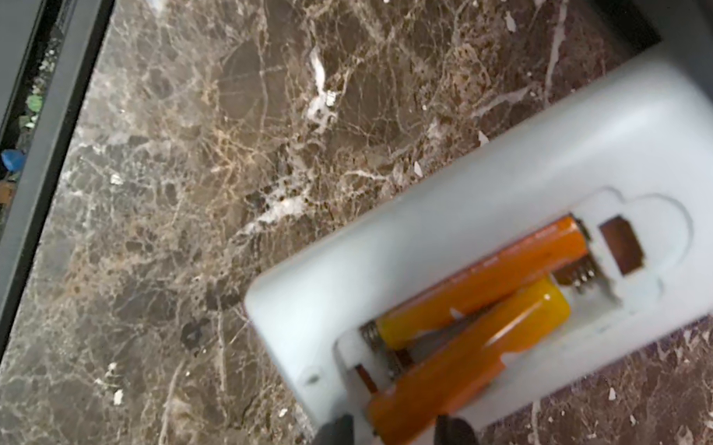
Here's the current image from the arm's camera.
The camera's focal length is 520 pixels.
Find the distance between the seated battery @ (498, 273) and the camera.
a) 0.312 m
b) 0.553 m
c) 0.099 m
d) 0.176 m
c
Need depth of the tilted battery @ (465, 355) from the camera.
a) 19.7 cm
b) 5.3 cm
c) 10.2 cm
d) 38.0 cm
c
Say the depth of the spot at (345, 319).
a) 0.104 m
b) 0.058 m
a
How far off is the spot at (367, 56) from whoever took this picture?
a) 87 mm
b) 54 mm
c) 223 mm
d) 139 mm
c
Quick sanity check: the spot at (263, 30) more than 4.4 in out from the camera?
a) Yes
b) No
a
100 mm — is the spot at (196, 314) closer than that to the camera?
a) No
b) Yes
a
